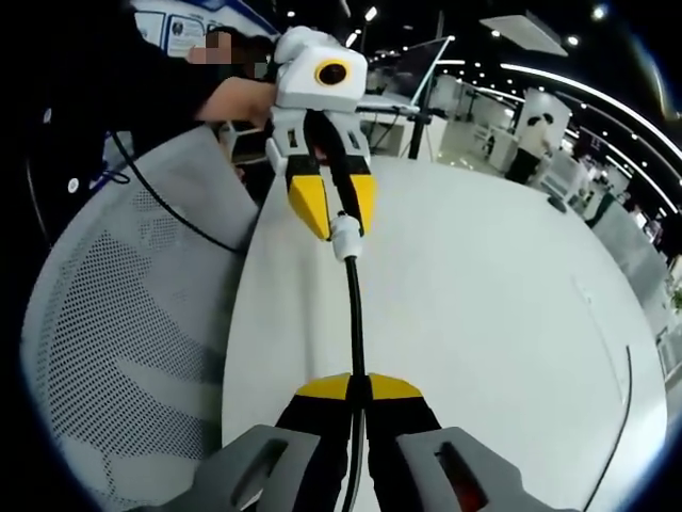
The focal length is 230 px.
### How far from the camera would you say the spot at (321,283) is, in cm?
It's 24.7 centimetres away.

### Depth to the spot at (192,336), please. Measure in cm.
16.7 centimetres.

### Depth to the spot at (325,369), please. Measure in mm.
Depth: 181 millimetres.

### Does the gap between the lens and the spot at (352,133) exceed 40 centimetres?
no

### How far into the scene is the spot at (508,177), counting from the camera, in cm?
Maybe 253.6 centimetres.

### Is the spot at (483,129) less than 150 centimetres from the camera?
no

